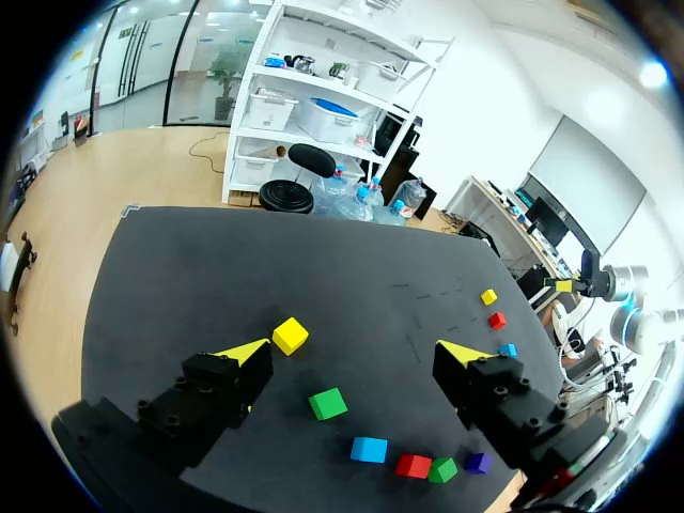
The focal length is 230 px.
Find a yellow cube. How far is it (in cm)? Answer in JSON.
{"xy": [291, 333], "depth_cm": 24.6}
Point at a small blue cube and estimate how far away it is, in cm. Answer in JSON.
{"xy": [367, 449], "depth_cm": 18.0}
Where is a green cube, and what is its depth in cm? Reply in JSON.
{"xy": [328, 405], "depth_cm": 20.5}
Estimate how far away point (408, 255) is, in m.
0.510
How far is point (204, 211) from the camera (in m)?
0.343
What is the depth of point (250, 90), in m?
1.037
